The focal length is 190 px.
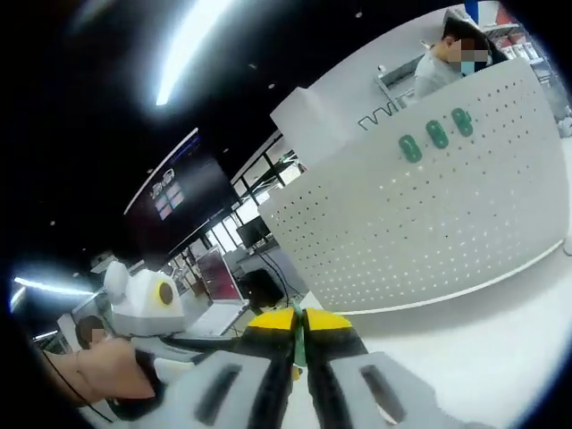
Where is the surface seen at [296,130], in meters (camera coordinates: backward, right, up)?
(-2.761, -0.020, 1.412)

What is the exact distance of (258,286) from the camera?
2.53 metres

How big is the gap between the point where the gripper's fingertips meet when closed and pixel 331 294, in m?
0.37

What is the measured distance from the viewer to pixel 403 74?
152.6cm

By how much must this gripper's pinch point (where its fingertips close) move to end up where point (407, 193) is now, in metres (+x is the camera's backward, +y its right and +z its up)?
(-0.139, 0.165, 0.097)

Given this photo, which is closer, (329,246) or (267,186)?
(329,246)

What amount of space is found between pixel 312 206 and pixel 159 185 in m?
0.65

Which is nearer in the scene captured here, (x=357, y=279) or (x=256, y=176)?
(x=357, y=279)

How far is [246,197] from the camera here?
5.22 meters

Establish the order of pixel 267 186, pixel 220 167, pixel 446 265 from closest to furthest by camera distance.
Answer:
pixel 446 265, pixel 220 167, pixel 267 186

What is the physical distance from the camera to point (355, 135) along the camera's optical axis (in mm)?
2518

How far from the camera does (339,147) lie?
2.54m

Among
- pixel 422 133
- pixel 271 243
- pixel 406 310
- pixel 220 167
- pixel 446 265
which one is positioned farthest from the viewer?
pixel 271 243

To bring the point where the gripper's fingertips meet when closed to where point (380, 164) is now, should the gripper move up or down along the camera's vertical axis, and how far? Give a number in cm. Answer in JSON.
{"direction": "up", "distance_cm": 14.2}

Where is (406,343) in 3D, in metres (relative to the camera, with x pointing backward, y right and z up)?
(-0.261, 0.210, -0.240)

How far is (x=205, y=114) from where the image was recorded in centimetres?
212.3

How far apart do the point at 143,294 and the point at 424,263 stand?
414 millimetres

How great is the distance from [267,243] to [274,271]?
1.690 ft

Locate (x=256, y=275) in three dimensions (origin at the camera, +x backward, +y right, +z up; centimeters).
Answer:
(-256.6, -57.6, -80.4)

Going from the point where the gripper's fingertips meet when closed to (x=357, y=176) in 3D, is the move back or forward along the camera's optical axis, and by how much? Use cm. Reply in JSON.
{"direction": "forward", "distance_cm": 17.5}

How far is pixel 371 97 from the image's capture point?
2.13 meters

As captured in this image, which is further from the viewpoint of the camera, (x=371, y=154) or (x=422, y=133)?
(x=371, y=154)

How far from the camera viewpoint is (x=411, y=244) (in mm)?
294

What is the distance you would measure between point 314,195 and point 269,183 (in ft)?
14.36

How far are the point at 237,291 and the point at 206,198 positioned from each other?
35.6cm

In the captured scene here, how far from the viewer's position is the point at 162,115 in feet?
5.21

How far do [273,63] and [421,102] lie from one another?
2.52 metres
